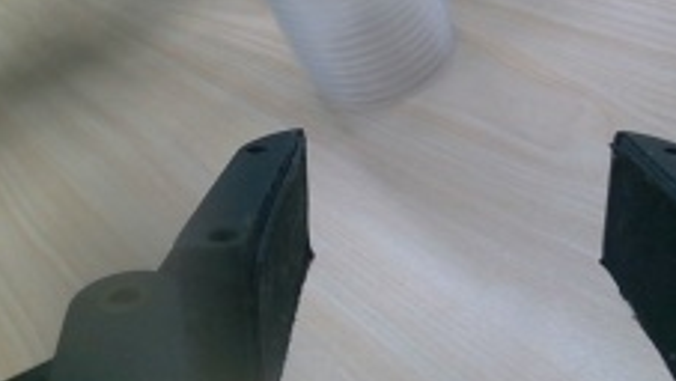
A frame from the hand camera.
### The spot at column 117, row 194 and the spot at column 373, row 278: which one is nearer to the camera?
A) the spot at column 373, row 278
B) the spot at column 117, row 194
A) the spot at column 373, row 278

### What depth does the camera see the spot at column 400, row 299 at?
A) 215 mm
B) 100 mm
A) 215 mm

### Based on this photo, what's the distance between the spot at column 373, row 278 and the spot at column 55, row 4?
A) 758 mm
B) 363 mm
B) 363 mm

### From where this photo was taken, how far away is the spot at column 656, row 361?
A) 171 mm
B) 92 mm
C) 319 mm
A) 171 mm

### Is the spot at column 55, row 4 or is the spot at column 662, row 19 the farther one from the camera?
A) the spot at column 55, row 4
B) the spot at column 662, row 19
A) the spot at column 55, row 4

### Guess how far the spot at column 585, row 123 is from the lens.
A) 226 mm
B) 2209 mm
C) 1034 mm
D) 484 mm
A) 226 mm

### How distant is the spot at column 656, row 361 from the spot at column 400, row 299?
A) 79 mm
B) 39 mm
C) 161 mm
D) 19 mm
A) 79 mm

### Distance from the spot at column 662, row 19 to the spot at column 585, row 123?
A) 31 mm
B) 16 mm
C) 61 mm
C) 61 mm

